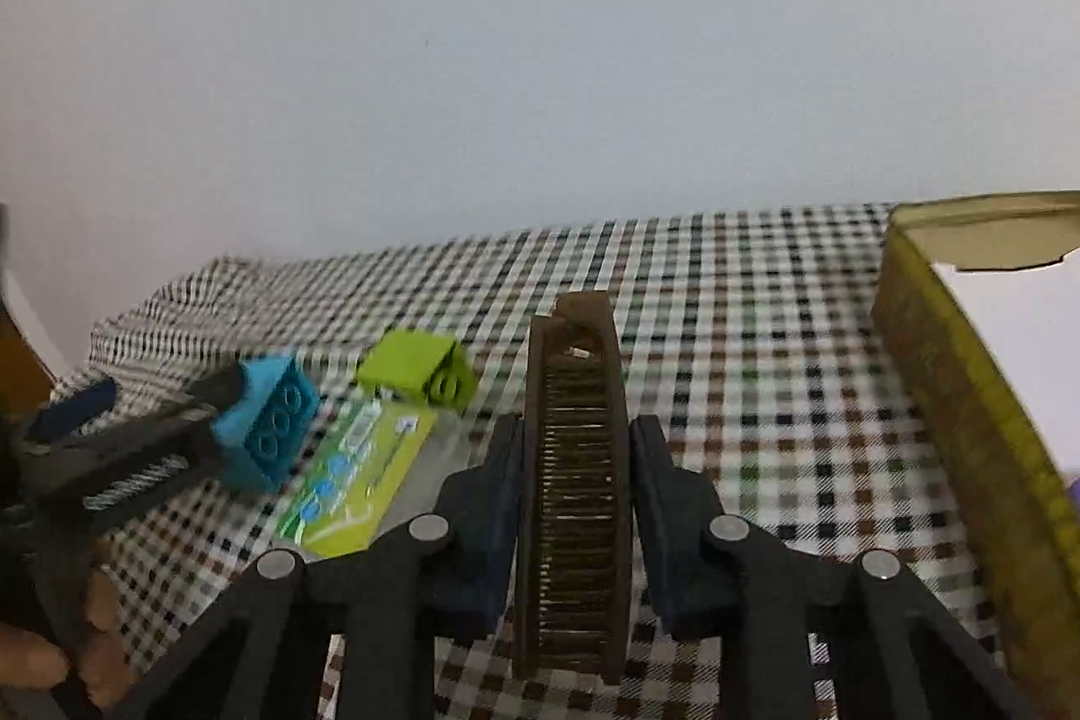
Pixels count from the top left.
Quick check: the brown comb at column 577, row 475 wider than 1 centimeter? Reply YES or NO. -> YES
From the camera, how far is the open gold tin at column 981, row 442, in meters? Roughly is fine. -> 0.11 meters or so.
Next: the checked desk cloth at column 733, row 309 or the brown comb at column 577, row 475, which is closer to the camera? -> Closer: the brown comb
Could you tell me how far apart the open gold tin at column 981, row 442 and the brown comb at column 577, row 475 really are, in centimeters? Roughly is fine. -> ~12 centimeters
